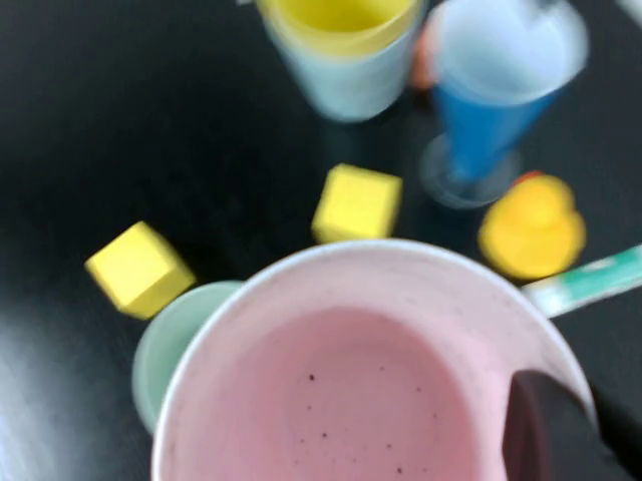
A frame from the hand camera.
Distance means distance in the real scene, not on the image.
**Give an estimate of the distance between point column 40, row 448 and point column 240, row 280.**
15.3 cm

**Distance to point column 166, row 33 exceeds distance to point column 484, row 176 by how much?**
8.0 cm

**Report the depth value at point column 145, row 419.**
35.7 cm

